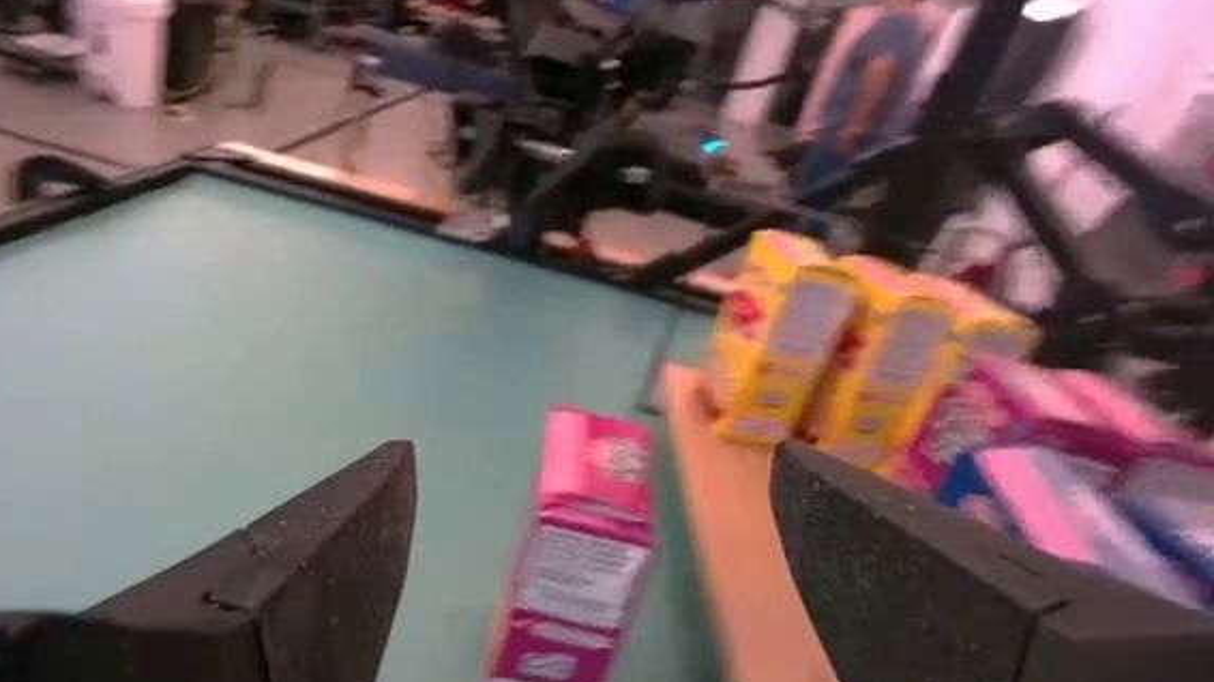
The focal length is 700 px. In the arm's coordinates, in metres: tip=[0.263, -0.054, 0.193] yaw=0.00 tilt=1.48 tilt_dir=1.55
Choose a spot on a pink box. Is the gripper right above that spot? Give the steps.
Pink box: at (580, 569)
Going straight down, the gripper lands: below the image
Error right in the image ≈ 0.031 m
Error up in the image ≈ 0.083 m
Image right, in the arm's axes = (cos(yaw), sin(yaw)) = (cos(0.00), sin(0.00)) = (1.000, 0.000)
Image up, in the arm's axes = (-sin(yaw), cos(yaw)) = (0.000, 1.000)
Move = error right * image right + error up * image up = 0.031 * (1.000, 0.000) + 0.083 * (0.000, 1.000) = (0.031, 0.083) m
New position = tip + move = (0.263, -0.054) + (0.031, 0.083) = (0.294, 0.029) m
Length of the move = sqrt(0.031^2 + 0.083^2) = 0.089 m
Lined up (within 0.02 m)? 0.089 >= 0.02, so no
